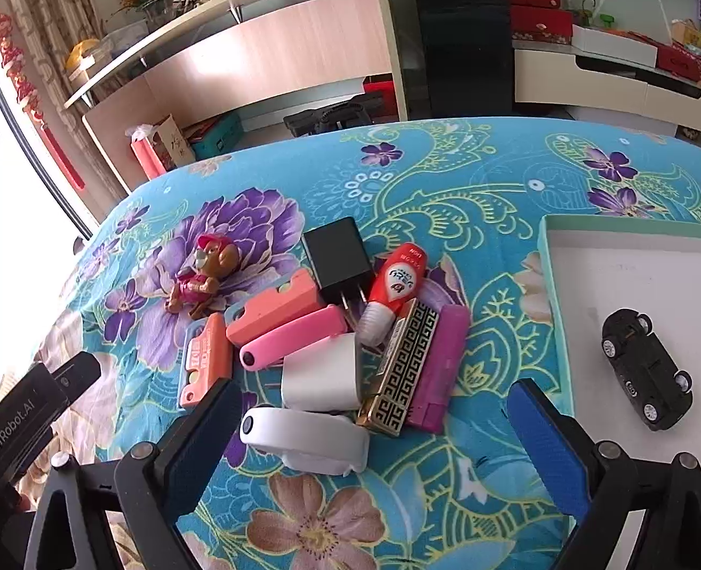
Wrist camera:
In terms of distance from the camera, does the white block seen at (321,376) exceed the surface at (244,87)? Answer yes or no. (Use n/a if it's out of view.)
no
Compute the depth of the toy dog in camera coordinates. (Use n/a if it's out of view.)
~9.7 inches
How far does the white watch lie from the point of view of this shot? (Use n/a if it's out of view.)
n/a
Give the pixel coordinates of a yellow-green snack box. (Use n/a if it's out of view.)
n/a
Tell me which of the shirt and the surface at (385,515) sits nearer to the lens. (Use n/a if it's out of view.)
n/a
